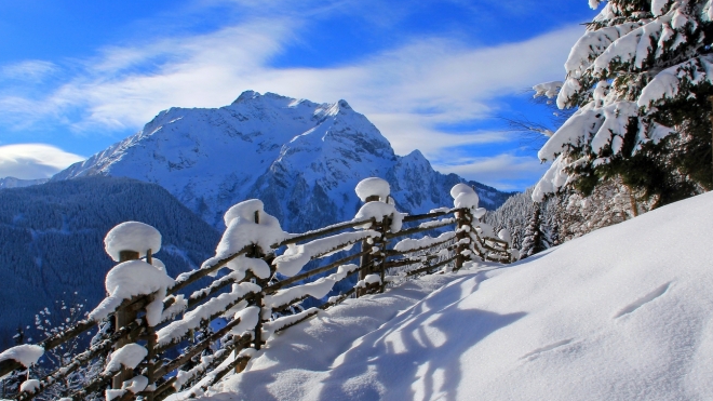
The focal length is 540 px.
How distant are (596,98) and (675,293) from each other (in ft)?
23.5

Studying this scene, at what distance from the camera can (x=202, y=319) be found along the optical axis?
480cm

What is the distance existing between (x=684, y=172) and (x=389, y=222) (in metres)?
6.75

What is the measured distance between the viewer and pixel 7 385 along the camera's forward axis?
23831mm

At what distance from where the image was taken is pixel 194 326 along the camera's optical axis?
473 centimetres

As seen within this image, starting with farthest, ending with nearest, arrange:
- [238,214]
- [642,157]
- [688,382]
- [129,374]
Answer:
[642,157]
[238,214]
[129,374]
[688,382]

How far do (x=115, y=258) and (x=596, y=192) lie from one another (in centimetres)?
1206

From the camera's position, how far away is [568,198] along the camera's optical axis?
48.4 ft

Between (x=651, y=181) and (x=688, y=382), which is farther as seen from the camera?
(x=651, y=181)

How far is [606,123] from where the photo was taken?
936 centimetres

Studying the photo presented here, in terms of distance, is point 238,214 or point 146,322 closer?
point 146,322

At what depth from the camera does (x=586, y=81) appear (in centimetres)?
1022

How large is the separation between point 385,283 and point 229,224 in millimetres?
3742

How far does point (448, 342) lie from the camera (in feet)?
16.9

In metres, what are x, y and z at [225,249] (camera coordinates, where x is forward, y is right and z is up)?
(5.35, -1.33, -0.50)

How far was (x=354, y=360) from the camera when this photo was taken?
17.9ft

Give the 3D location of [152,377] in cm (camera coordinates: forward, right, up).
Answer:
(423, -167, -145)

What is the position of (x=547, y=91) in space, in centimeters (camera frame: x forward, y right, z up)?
(1142, 391, 222)

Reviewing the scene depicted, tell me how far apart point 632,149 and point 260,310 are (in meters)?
7.21

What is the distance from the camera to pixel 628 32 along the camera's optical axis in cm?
971

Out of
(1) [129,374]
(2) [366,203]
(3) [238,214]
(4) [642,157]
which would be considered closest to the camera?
(1) [129,374]

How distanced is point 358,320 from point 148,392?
125 inches

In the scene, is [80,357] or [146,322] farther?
[146,322]
